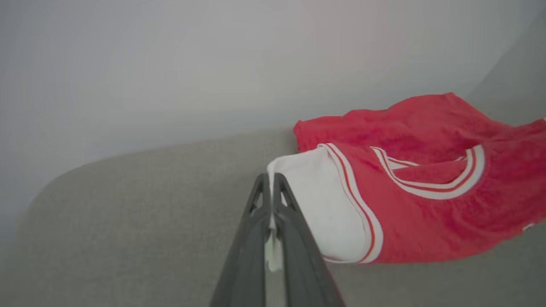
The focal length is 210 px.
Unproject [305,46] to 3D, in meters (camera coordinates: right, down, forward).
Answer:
(0.059, -0.178, 0.368)

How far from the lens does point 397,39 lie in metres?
0.390

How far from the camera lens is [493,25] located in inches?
15.61

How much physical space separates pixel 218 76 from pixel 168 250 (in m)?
0.289

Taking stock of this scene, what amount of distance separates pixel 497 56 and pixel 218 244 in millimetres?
713

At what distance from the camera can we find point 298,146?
298mm

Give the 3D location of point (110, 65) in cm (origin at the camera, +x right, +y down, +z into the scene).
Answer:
(-25.9, -13.1, 32.8)

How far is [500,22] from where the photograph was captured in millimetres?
392

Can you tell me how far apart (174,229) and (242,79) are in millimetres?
279

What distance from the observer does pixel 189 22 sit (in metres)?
0.306

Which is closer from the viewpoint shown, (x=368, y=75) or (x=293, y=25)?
(x=293, y=25)

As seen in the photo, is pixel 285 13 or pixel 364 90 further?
pixel 364 90

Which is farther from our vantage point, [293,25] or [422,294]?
[293,25]

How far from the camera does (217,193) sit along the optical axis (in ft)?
0.855

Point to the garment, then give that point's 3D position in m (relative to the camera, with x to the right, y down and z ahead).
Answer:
(426, 187), at (0.163, 0.043, 0.218)

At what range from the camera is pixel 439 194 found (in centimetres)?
21.3

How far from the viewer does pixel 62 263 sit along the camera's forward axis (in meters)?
0.209

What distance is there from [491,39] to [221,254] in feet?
2.179
